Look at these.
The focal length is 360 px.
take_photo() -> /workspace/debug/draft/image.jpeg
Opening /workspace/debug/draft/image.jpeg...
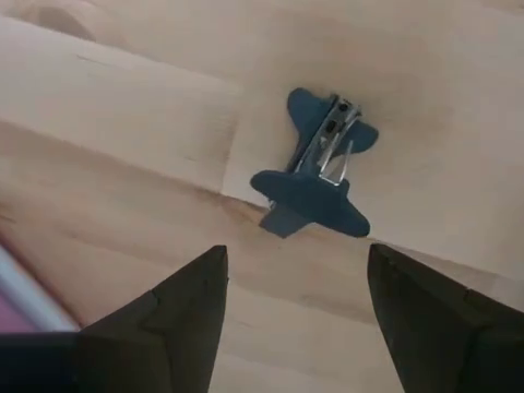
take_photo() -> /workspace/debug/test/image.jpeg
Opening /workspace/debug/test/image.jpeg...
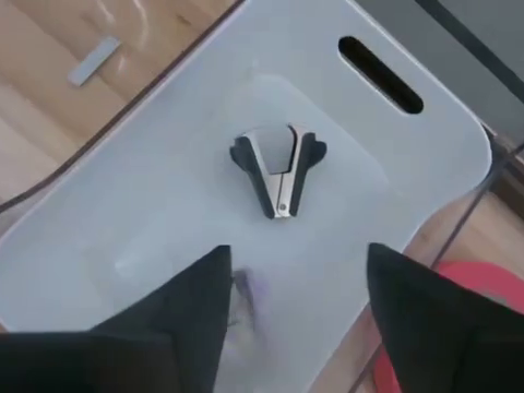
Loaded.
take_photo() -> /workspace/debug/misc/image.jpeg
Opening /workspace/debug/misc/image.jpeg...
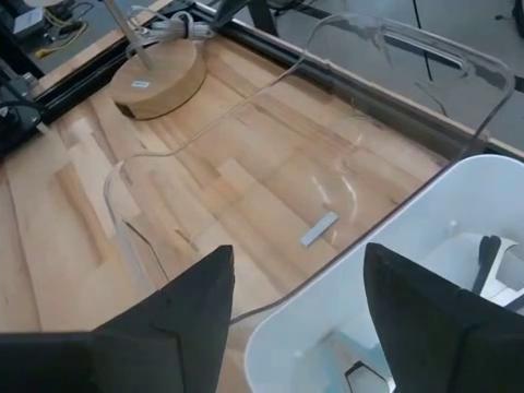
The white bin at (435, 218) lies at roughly 23.6 cm from the camera.
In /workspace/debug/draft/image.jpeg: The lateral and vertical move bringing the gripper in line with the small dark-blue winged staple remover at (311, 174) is 0.7 cm right and 1.5 cm up.
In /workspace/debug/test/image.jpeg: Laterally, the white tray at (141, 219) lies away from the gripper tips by 8.4 cm left.
